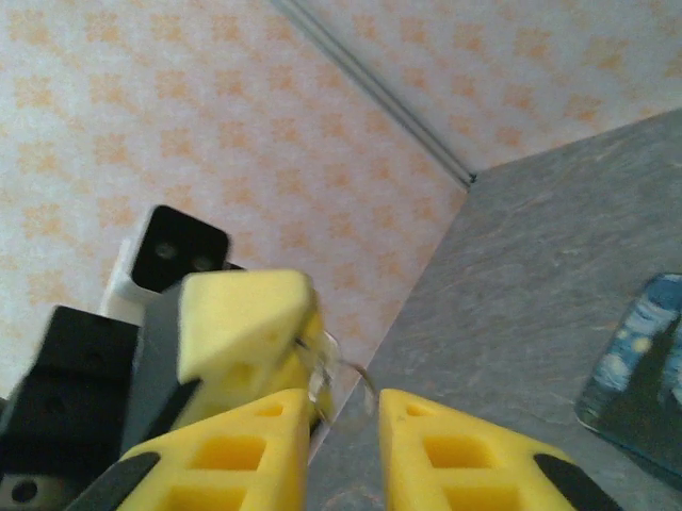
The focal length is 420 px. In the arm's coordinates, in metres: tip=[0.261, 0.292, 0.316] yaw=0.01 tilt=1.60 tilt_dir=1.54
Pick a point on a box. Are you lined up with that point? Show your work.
Box: pixel (639, 373)
Going straight down, the gripper lands: below the image
Gap right in the image ≈ 0.046 m
Gap up in the image ≈ 0.147 m
Image right, in the arm's axes = (cos(yaw), sin(yaw)) = (cos(0.01), sin(0.01)) = (1.000, 0.010)
Image up, in the arm's axes = (-sin(yaw), cos(yaw)) = (-0.010, 1.000)
Move = gap right × image right + gap up × image up = 0.046 × (1.000, 0.010) + 0.147 × (-0.010, 1.000) = (0.045, 0.147) m
Target = tip + move = (0.261, 0.292) + (0.045, 0.147) = (0.306, 0.439) m
Length of the move = √(0.045² + 0.147²) = 0.154 m
Lined up (within 0.02 m)? 0.154 ≥ 0.02, so no
